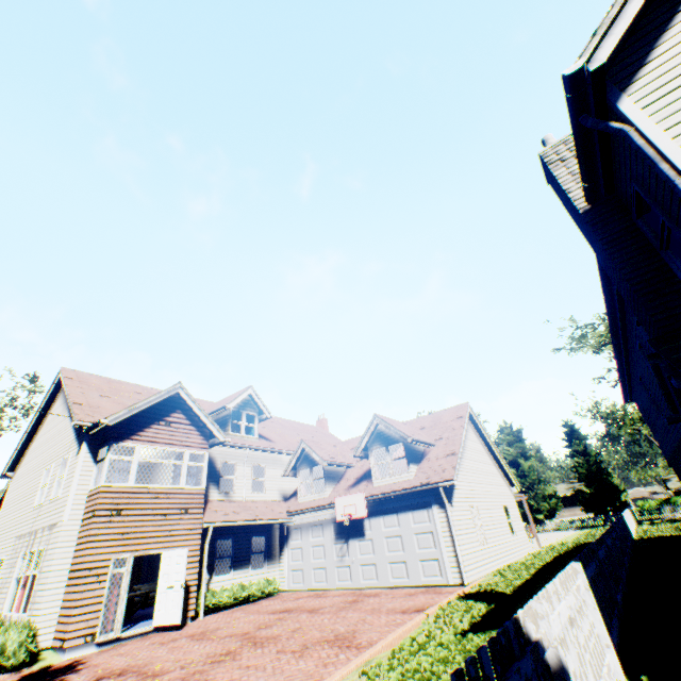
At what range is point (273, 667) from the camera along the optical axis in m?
7.11

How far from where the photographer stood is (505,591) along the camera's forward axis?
10.1 metres

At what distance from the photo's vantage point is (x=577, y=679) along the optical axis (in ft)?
10.7

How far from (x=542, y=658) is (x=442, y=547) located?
39.4 ft

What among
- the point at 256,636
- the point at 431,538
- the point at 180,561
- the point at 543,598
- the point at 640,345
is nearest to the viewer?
the point at 543,598

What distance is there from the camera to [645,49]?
4.62 meters

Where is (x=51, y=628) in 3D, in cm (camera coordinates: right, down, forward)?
(-913, 909, 1076)

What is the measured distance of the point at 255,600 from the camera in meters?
15.6

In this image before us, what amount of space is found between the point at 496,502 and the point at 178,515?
1552 centimetres

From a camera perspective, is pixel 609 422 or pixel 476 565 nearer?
pixel 476 565

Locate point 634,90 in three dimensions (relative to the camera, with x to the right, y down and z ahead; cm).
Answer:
(391, -331, 452)

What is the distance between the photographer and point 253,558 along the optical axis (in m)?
17.3

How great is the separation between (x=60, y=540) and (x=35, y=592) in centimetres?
172

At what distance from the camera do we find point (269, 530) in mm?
18203

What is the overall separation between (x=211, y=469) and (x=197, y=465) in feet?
2.56

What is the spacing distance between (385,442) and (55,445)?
50.2 ft

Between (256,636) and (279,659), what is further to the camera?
(256,636)

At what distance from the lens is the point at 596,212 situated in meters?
6.32

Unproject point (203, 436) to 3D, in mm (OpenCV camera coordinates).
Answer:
(-6469, 4556, 16109)

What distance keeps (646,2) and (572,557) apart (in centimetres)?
1742

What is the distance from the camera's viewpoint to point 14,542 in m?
14.7

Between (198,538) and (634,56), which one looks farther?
(198,538)

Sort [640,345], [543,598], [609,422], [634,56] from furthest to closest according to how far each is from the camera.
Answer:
[609,422] > [640,345] > [634,56] > [543,598]
